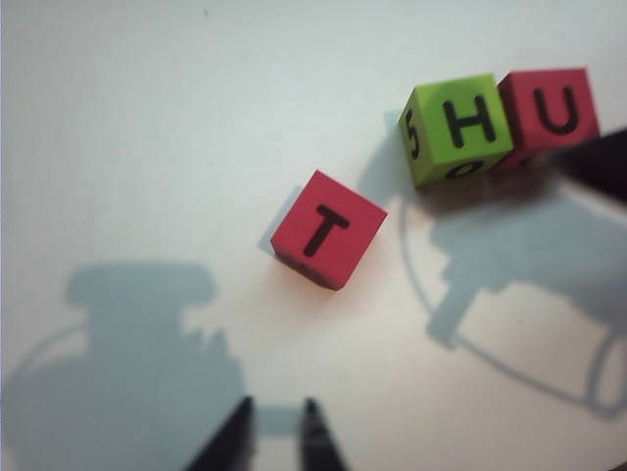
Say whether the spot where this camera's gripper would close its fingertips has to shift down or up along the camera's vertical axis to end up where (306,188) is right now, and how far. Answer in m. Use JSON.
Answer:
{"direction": "up", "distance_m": 0.066}

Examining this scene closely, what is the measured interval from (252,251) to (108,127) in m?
0.14

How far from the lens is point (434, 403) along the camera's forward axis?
0.28 meters

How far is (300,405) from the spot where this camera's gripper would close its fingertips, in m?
0.20

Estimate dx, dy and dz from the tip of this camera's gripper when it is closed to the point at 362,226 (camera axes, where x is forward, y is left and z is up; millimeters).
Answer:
(162, -33, 44)

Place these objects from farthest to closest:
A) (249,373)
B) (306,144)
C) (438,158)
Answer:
(306,144) → (249,373) → (438,158)

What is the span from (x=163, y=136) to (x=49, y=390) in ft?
0.59

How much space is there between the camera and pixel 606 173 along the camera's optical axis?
0.19 meters

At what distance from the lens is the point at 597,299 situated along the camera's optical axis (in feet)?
0.99

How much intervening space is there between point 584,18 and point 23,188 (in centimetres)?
43.2

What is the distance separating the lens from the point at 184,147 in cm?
31.4

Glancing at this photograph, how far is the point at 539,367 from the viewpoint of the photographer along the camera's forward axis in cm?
29.1

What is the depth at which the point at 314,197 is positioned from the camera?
259 millimetres

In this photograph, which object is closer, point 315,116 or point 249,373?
point 249,373

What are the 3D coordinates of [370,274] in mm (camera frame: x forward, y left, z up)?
(300, -33, -25)

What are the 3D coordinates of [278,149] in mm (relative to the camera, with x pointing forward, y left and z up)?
(316, 31, 62)

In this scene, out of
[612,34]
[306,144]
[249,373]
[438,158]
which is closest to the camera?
[438,158]

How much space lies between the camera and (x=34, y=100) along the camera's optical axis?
1.046ft

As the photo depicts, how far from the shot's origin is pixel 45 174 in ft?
1.01

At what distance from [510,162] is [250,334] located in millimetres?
204

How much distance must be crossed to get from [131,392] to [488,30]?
0.36m

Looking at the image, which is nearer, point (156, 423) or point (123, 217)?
point (156, 423)

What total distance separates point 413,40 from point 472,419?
0.27 metres

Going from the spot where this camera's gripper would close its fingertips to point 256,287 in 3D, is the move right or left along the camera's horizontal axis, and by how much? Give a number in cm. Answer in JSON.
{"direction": "left", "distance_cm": 3.5}

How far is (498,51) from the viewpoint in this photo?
13.25 inches

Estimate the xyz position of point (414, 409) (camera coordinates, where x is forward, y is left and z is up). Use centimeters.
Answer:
(28.4, -5.9, -11.0)

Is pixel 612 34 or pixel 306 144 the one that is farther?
pixel 612 34
